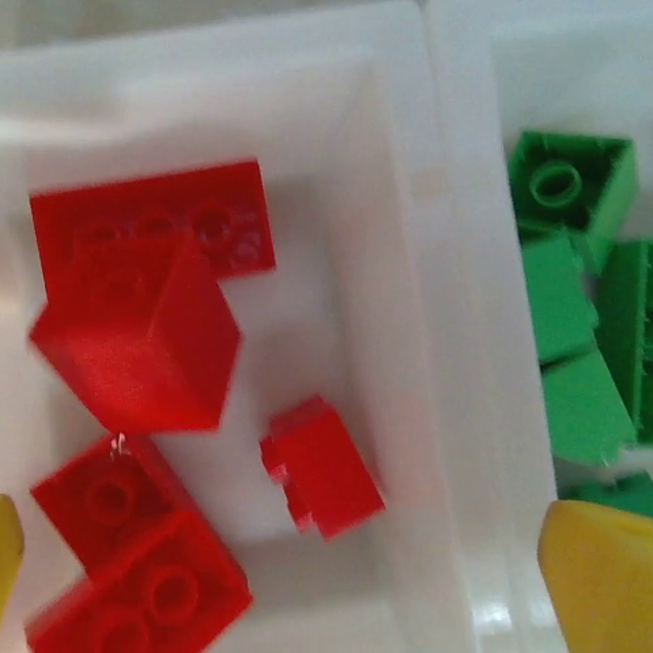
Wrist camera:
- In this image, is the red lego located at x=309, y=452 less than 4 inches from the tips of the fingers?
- yes
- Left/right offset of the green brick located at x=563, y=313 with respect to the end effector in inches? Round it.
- right 3 inches
